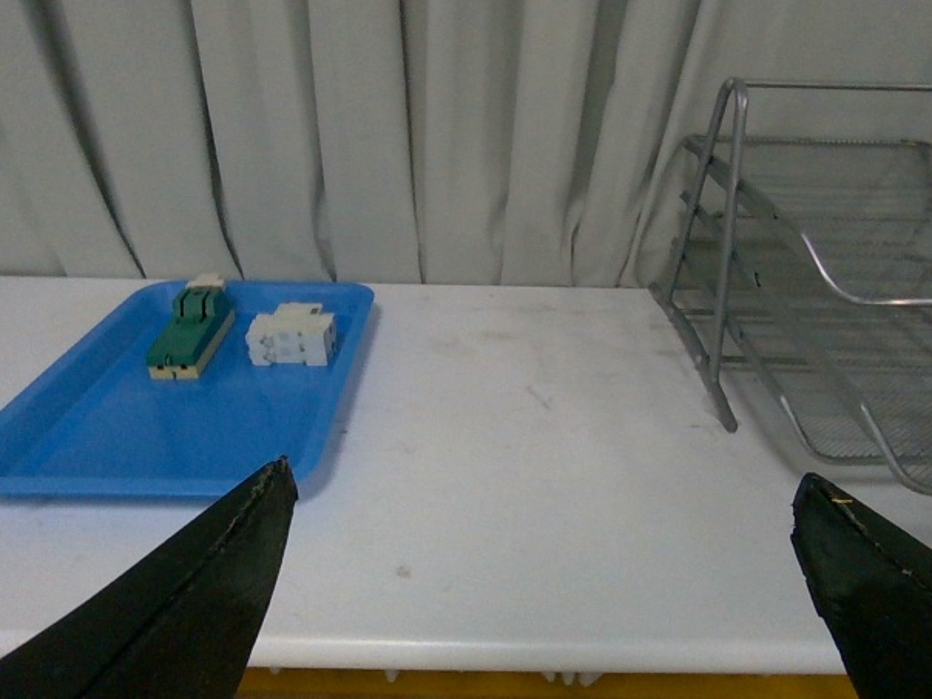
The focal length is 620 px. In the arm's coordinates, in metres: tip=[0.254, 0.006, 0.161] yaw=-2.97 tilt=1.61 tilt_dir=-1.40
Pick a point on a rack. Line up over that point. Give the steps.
Rack: pixel (850, 300)
Going straight down, the gripper lands: below the image
Gap right in the image ≈ 0.238 m
Gap up in the image ≈ 0.282 m
Image right, in the arm's axes = (cos(yaw), sin(yaw)) = (cos(-2.97), sin(-2.97)) = (-0.985, -0.171)
Image up, in the arm's axes = (-sin(yaw), cos(yaw)) = (0.171, -0.985)
Move = gap right * image right + gap up * image up = 0.238 * (-0.985, -0.171) + 0.282 * (0.171, -0.985) = (-0.186, -0.318) m
Goal = tip + move = (0.254, 0.006) + (-0.186, -0.318) = (0.068, -0.312) m
Length of the move = sqrt((-0.186)^2 + (-0.318)^2) = 0.368 m
Lined up before the move (within 0.02 m)? 0.368 >= 0.02, so no
